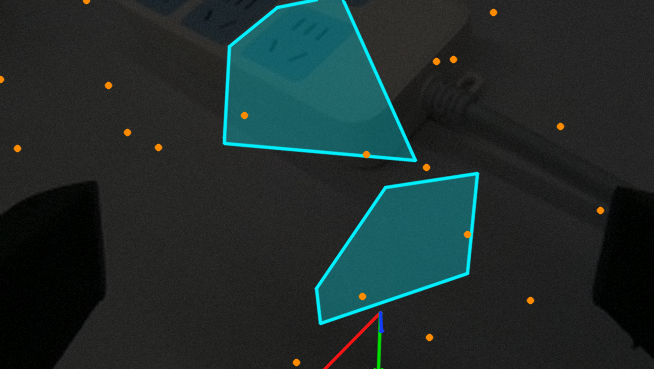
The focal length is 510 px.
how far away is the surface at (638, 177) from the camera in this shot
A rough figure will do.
approximately 17cm

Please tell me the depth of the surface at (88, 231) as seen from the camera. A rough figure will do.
approximately 9cm

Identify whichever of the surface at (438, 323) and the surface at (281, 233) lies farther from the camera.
the surface at (281, 233)

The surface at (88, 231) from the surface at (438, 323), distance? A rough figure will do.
approximately 11cm

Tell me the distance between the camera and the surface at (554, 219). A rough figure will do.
approximately 17cm

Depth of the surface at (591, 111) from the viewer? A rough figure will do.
approximately 19cm

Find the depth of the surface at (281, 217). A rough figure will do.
approximately 19cm

